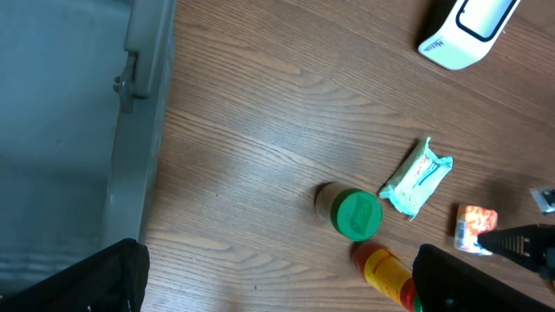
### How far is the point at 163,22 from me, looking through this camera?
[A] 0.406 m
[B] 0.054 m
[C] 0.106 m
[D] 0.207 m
D

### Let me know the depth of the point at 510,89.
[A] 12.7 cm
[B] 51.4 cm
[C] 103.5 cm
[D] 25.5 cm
B

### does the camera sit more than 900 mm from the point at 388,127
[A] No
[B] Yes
A

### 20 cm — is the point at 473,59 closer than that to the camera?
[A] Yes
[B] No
B

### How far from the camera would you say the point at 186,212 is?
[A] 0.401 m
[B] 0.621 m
A

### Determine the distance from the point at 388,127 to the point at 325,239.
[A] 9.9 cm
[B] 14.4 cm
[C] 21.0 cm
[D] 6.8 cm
C

